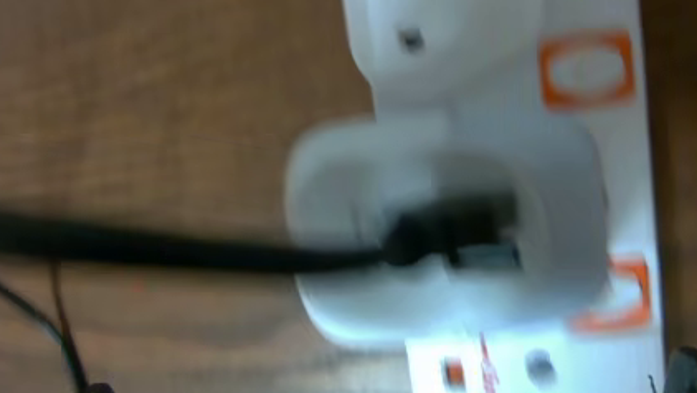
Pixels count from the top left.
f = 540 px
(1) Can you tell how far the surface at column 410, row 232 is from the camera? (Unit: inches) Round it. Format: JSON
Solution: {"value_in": 4}
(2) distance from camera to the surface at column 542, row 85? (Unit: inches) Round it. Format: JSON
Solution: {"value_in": 5}
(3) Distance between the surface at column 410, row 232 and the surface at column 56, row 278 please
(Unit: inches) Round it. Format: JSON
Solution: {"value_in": 7}
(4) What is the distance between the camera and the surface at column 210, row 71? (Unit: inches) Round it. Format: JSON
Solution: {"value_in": 8}
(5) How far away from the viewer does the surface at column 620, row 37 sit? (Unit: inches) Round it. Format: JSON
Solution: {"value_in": 5}
